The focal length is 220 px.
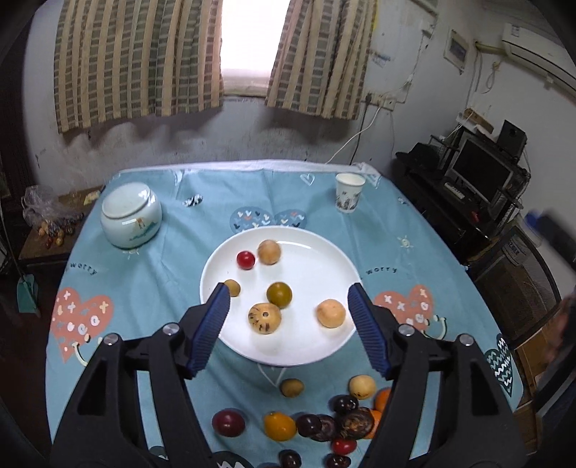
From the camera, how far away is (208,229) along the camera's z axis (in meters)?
0.420

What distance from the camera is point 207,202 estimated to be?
0.475 m

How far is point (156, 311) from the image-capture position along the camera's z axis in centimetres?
28.0

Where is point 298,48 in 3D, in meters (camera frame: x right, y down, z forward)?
(0.045, -0.757, 0.670)

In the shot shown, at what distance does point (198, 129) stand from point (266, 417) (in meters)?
1.083

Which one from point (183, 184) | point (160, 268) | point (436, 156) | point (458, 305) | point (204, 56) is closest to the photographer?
point (160, 268)

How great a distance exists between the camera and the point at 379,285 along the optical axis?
1.268 feet

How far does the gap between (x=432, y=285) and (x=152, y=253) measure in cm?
56.6

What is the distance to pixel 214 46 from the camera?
1.981 feet

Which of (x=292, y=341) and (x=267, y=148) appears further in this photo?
(x=267, y=148)

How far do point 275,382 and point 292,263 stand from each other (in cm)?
20.7

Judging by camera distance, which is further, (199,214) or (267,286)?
(199,214)

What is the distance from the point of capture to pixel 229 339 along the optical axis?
26.1 centimetres

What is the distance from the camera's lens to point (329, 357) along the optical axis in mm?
282

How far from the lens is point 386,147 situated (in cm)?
122.1

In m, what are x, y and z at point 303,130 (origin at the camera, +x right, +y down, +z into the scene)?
(0.081, -0.534, 1.058)

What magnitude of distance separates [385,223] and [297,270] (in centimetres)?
28.1
